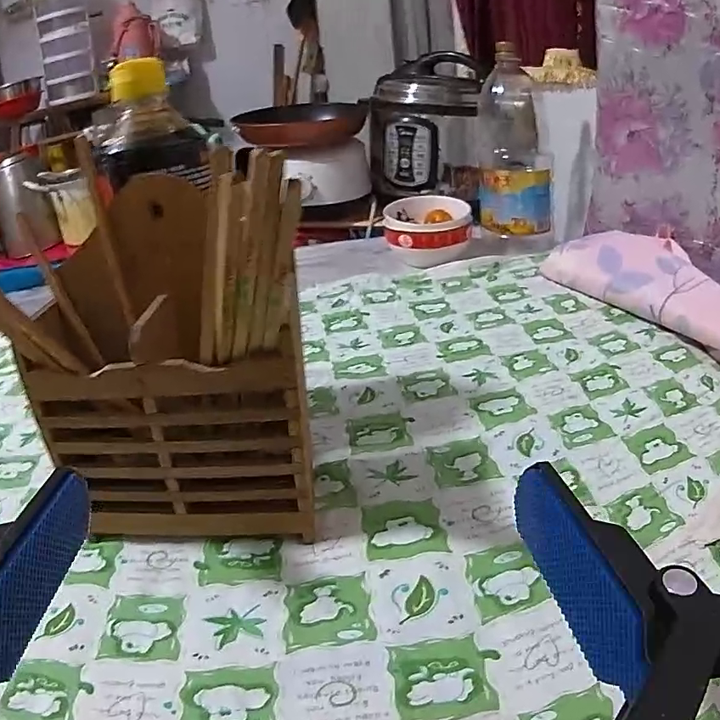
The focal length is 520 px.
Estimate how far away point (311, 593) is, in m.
0.238
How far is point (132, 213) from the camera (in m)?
0.266
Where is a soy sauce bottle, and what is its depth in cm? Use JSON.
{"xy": [153, 141], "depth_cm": 27.5}
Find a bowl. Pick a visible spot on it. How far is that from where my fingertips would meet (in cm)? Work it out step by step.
Where the fingertips would meet: pixel (307, 467), depth ≈ 12.9 cm
Bowl: pixel (421, 244), depth ≈ 63.5 cm
Forward = object depth - fingertip depth = 63.5 - 12.9 = 50.6 cm
Right of the fingertips ≈ 14.7 cm
Down from the fingertips ≈ -13.4 cm
Total distance = √(forward² + right² + down²) = √(50.6² + 14.7² + (-13.4)²) = 54.4 cm
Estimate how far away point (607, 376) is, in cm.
36.8
